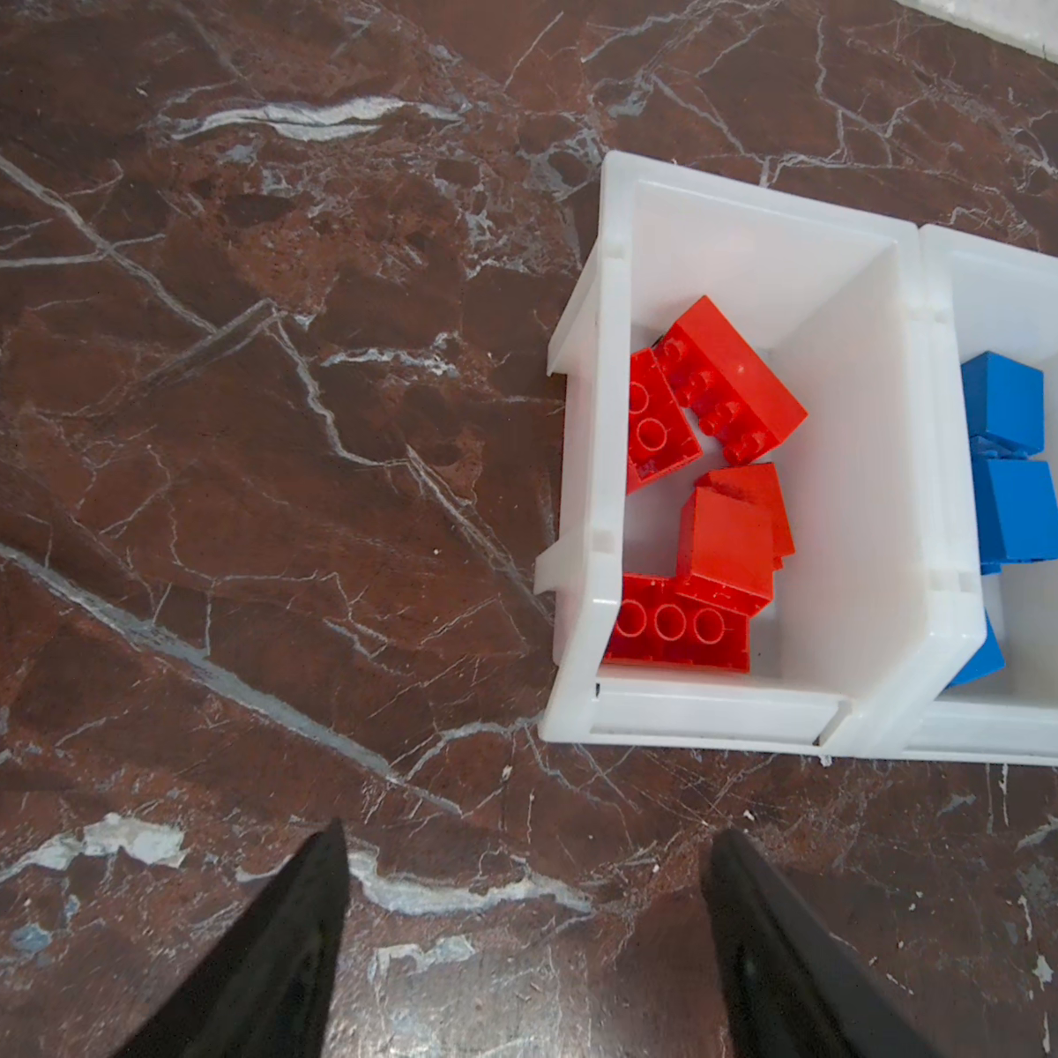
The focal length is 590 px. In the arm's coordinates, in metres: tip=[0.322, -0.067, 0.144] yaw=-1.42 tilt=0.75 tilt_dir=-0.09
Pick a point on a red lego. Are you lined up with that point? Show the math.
Red lego: at (726, 387)
Where the gripper would land if it went straight down: (447, 764)
Gap right in the picture ≈ 0.105 m
Gap up in the picture ≈ 0.136 m
Picture right, in the arm's axes = (cos(yaw), sin(yaw)) = (cos(-1.42), sin(-1.42)) = (0.150, -0.989)
Picture up, in the arm's axes = (-sin(yaw), cos(yaw)) = (0.989, 0.150)
Move = gap right × picture right + gap up × picture up = 0.105 × (0.150, -0.989) + 0.136 × (0.989, 0.150) = (0.150, -0.083) m
Target = tip + move = (0.322, -0.067) + (0.150, -0.083) = (0.472, -0.150) m
Length of the move = √(0.150² + (-0.083)²) = 0.171 m
Lined up (within 0.02 m)? 0.171 ≥ 0.02, so no
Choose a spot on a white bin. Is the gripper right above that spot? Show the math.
White bin: at (868, 633)
Where the gripper would land if it went straight down: (447, 764)
Gap right in the picture ≈ 0.141 m
Gap up in the picture ≈ 0.043 m
Picture right, in the arm's axes = (cos(yaw), sin(yaw)) = (cos(-1.42), sin(-1.42)) = (0.150, -0.989)
Picture up, in the arm's axes = (-sin(yaw), cos(yaw)) = (0.989, 0.150)
Move = gap right × picture right + gap up × picture up = 0.141 × (0.150, -0.989) + 0.043 × (0.989, 0.150) = (0.064, -0.133) m
Target = tip + move = (0.322, -0.067) + (0.064, -0.133) = (0.386, -0.200) m
Length of the move = √(0.064² + (-0.133)²) = 0.148 m
Lined up (within 0.02 m)? 0.148 ≥ 0.02, so no
